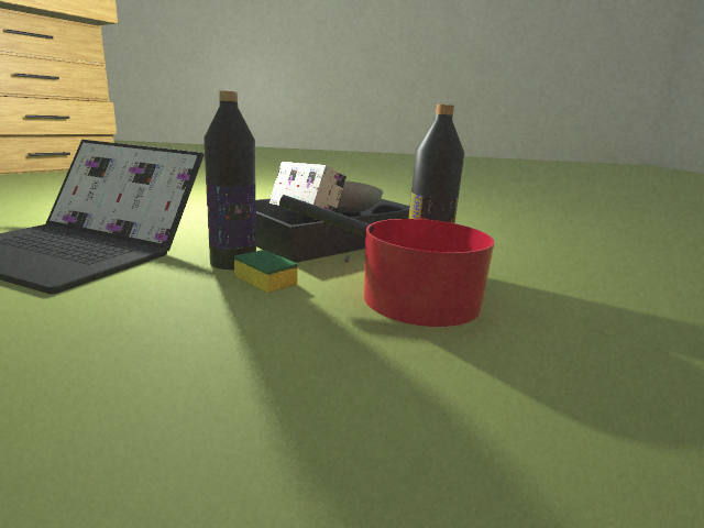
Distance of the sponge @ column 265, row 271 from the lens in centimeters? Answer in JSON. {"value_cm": 71.5}
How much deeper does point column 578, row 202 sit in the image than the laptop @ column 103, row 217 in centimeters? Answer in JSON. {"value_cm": 81.1}
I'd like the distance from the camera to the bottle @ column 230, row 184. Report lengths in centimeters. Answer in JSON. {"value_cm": 76.7}
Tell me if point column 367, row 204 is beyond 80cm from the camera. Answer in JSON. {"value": true}
